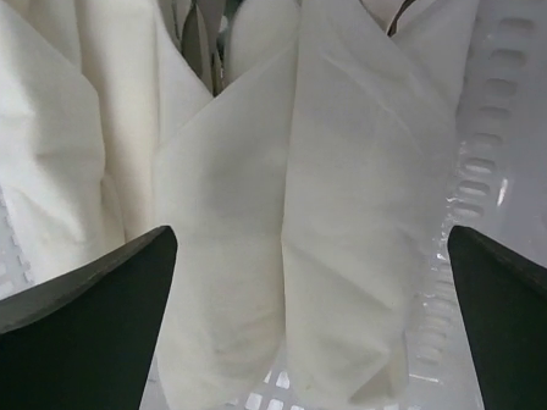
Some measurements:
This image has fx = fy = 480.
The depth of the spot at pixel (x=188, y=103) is 15 centimetres.
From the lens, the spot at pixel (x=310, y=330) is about 18 centimetres away.
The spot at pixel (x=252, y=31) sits 14 centimetres from the camera.
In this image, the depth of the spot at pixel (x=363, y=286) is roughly 17 centimetres.
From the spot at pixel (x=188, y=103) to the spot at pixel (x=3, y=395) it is 10 centimetres.
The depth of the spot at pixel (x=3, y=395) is 7 centimetres.
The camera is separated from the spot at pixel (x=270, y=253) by 18 centimetres.
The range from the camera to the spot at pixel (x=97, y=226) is 18 centimetres.
